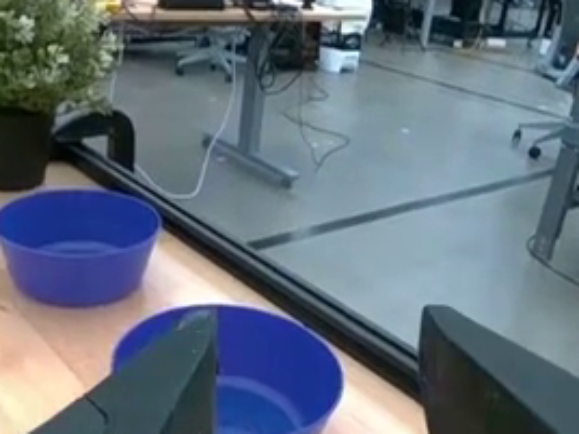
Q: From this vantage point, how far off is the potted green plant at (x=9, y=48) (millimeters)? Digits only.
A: 570
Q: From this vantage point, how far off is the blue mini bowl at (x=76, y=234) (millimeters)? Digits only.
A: 560
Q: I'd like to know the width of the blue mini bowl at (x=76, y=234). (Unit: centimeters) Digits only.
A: 10.1
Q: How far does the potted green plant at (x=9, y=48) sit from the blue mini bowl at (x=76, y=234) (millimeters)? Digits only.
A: 164
